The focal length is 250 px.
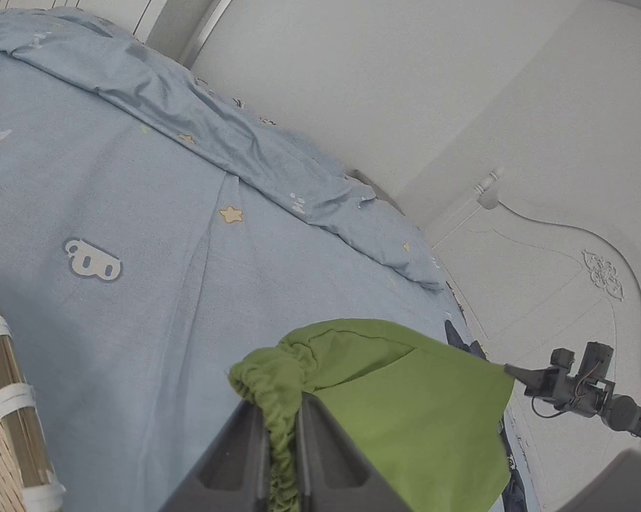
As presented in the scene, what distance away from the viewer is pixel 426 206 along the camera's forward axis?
1.530 metres

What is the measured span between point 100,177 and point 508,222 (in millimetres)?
1358

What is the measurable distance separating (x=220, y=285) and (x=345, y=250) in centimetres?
33.2

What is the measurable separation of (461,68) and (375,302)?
164.4 cm

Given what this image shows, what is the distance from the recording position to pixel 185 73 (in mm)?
400

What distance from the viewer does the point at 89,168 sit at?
191 millimetres

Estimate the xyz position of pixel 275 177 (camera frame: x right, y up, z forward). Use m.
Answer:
(-0.081, 0.149, 0.456)

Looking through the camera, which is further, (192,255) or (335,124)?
(335,124)

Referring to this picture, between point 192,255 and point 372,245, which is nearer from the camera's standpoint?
point 192,255

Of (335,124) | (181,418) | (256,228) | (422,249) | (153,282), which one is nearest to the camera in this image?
(181,418)

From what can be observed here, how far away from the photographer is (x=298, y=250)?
1.265 feet

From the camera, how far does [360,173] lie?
1.529 meters

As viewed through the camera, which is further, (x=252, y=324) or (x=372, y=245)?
(x=372, y=245)

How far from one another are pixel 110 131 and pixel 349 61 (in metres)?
1.337

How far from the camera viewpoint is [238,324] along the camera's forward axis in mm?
217

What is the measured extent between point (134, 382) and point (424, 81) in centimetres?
176.9

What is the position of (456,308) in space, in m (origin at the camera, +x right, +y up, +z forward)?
(0.541, -0.200, 0.934)

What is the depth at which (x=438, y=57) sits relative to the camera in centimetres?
118.9

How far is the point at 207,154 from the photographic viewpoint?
14.76 inches

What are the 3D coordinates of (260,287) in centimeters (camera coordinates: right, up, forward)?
(-6.6, -3.5, 27.2)

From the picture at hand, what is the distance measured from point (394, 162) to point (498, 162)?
2.094 ft

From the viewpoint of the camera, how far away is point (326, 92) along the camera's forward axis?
1.250 metres

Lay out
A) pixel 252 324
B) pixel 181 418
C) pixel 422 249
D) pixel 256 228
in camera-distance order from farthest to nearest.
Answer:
pixel 422 249
pixel 256 228
pixel 252 324
pixel 181 418
